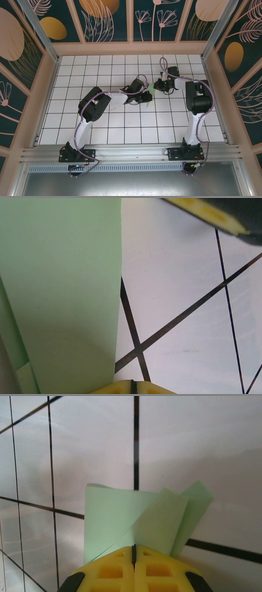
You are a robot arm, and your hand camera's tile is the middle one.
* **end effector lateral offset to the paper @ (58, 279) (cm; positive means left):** 2.5
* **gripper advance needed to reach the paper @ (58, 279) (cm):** 0.7
